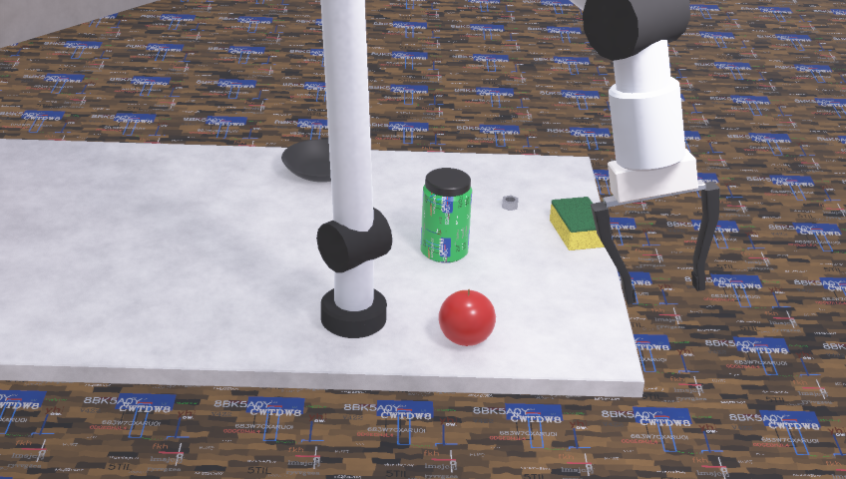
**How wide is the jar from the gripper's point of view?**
0.07 m

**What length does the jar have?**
0.14 m

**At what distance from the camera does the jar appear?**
1.96 m

